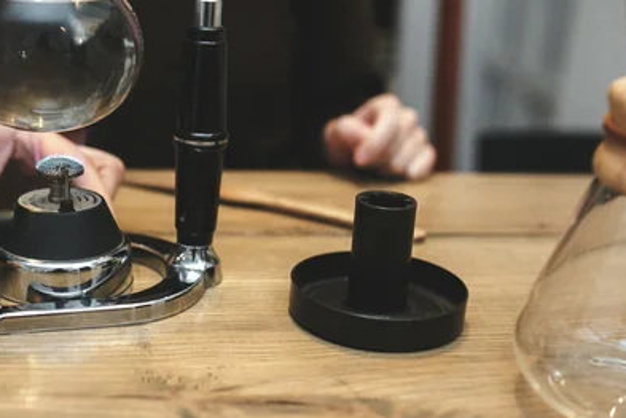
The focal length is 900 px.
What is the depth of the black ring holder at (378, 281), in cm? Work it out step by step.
Edge pixels: (289, 288), (468, 290)
Actual span ≈ 11.9 cm
Span in pixels = √((468 − 289)² + (290 − 288)²) = 179 px
Depth = focal length × actual span ÷ span in pixels = 900 × 11.9 ÷ 179 = 59.8 cm
